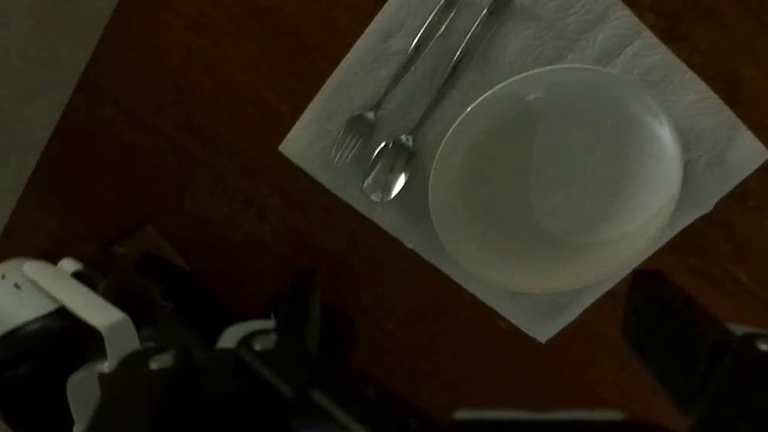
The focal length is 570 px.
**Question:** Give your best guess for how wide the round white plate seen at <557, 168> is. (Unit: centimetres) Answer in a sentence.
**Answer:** Width-wise, the round white plate seen at <557, 168> comes in at 21.5 cm.

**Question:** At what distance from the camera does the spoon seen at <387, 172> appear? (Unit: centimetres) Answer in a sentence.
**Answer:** The spoon seen at <387, 172> appears at a camera distance of 53.5 cm.

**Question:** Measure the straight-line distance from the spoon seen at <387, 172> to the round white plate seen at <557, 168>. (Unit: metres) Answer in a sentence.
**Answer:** As the crow flies, the spoon seen at <387, 172> to the round white plate seen at <557, 168> is 0.154 m.

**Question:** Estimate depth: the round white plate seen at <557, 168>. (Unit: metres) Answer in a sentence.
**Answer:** The camera is separated from the round white plate seen at <557, 168> by 0.517 m.

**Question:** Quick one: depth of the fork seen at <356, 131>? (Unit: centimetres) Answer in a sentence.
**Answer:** The range from the camera to the fork seen at <356, 131> is 51.6 cm.

